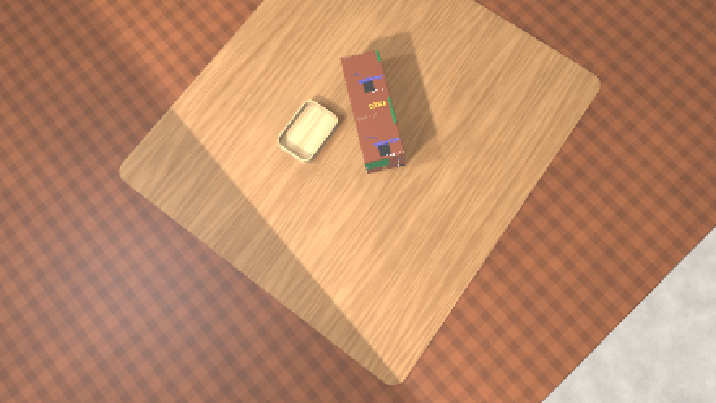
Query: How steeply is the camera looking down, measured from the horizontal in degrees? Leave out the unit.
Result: 77
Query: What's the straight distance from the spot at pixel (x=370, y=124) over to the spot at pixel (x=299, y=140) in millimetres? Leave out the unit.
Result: 109
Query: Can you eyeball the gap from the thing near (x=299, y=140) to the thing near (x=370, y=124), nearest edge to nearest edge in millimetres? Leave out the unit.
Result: 21
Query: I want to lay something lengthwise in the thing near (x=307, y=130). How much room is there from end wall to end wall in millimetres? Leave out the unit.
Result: 70
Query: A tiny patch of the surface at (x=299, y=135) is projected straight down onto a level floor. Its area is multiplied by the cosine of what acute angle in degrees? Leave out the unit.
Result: 1
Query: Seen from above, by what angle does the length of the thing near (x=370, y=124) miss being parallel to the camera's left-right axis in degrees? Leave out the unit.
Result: 77
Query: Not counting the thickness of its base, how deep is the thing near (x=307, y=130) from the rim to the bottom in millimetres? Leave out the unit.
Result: 13
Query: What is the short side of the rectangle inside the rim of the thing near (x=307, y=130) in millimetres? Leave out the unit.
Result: 49
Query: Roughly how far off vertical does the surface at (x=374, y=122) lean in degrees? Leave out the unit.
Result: 90
